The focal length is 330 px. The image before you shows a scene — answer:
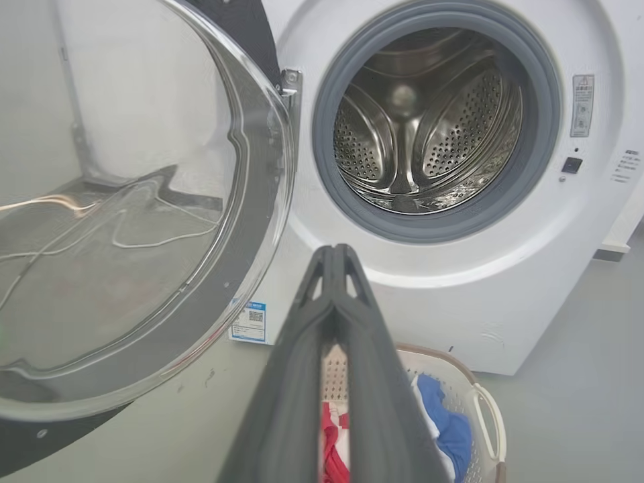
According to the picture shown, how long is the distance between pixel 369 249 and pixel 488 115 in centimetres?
51.1

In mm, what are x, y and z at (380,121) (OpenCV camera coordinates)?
(141, -297, 800)

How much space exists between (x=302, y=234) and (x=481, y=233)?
0.291m

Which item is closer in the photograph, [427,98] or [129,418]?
[129,418]

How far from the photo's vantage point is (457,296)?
56.7 cm

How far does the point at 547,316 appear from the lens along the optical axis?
0.572 meters

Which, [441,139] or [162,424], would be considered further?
[441,139]

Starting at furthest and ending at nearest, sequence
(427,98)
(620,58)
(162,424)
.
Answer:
(427,98) → (162,424) → (620,58)

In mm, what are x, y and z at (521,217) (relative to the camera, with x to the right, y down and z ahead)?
(313, -37, 493)

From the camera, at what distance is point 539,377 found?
71.0 centimetres

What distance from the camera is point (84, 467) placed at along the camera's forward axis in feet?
1.711

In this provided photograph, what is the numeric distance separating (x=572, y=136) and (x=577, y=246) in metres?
0.178

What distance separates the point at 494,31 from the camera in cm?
36.6

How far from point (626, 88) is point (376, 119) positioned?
1.680ft

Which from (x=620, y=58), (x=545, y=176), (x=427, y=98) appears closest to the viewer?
(x=620, y=58)

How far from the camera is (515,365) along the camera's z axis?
65.9 cm

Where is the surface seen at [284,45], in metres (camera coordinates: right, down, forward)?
(-0.049, -0.248, 0.411)

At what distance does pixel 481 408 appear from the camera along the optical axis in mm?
493

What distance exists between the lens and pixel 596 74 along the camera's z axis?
37.3cm

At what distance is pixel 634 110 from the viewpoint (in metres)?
0.372

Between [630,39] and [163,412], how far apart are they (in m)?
0.876

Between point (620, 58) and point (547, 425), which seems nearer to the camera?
point (620, 58)

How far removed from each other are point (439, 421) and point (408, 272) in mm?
231
